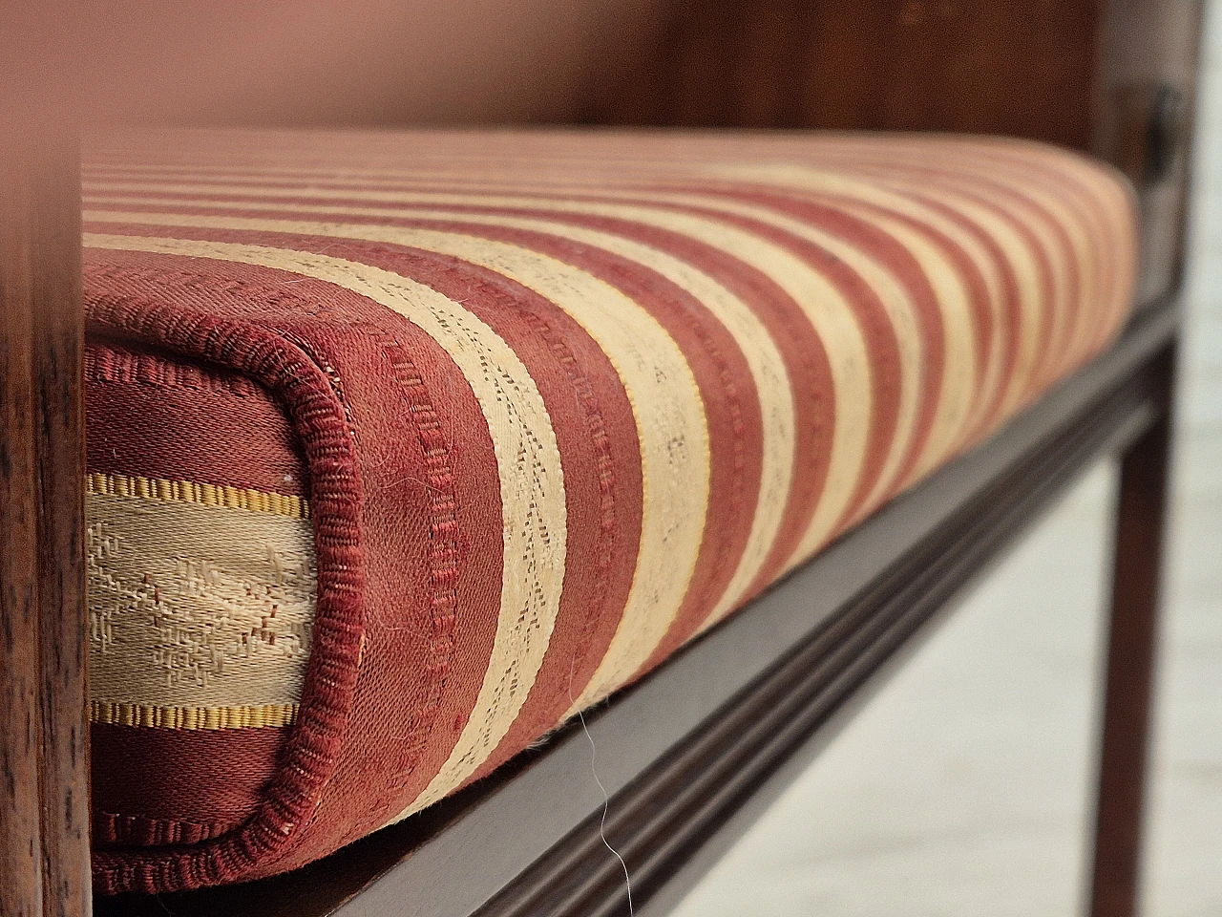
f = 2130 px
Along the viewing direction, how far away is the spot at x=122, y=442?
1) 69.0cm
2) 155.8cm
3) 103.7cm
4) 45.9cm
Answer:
4
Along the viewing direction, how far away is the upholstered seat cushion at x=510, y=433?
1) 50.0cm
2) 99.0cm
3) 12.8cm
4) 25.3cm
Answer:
1
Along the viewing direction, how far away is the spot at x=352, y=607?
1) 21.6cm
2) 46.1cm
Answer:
2
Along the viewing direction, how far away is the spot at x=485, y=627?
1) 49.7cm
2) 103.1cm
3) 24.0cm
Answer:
1
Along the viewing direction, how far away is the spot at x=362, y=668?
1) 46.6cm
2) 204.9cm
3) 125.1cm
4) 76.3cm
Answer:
1
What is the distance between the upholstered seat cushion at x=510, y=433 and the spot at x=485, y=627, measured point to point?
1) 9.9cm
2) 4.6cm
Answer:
2
